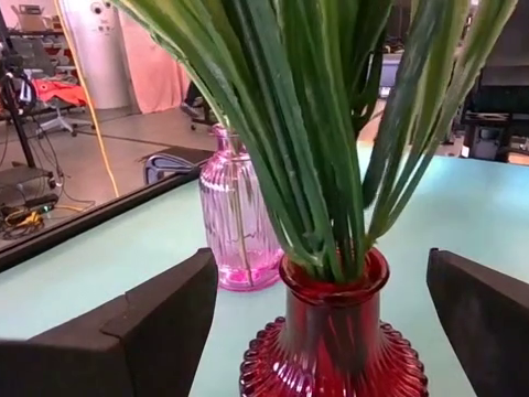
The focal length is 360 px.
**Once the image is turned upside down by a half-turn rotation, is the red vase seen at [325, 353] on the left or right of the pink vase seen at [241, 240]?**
Left

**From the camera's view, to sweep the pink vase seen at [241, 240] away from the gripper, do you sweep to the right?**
No

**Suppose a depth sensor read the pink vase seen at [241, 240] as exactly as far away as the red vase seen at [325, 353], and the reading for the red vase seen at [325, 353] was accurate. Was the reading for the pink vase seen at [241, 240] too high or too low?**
Too low

